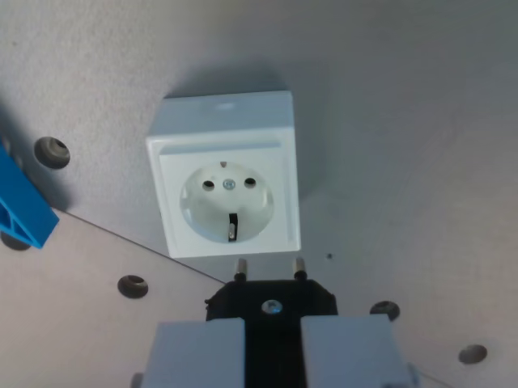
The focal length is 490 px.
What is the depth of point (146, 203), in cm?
26.1
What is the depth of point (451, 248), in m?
0.275
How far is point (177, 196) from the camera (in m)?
0.208
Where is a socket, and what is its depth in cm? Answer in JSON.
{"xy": [222, 149], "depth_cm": 19.6}
